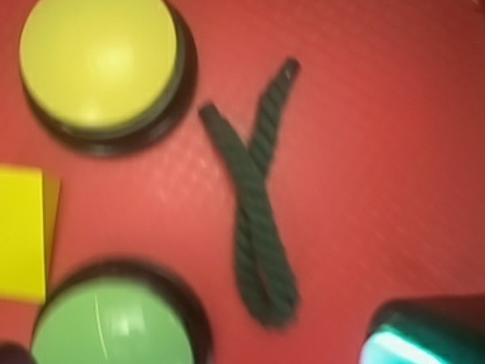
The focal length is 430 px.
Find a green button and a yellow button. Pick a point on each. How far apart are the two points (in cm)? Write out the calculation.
Green button: pixel (116, 356), depth ≈ 18.5 cm
Yellow button: pixel (101, 52), depth ≈ 19.0 cm
Difference across the image ≈ 13.4 cm
Depth difference = 19.0 - 18.5 = 0.5 cm
Distance = √(difference across the image² + depth difference²) = √(13.4² + 0.5²) = 13.4 cm
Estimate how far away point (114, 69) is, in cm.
19.0
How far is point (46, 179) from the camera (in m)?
0.203
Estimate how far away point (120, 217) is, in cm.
21.9
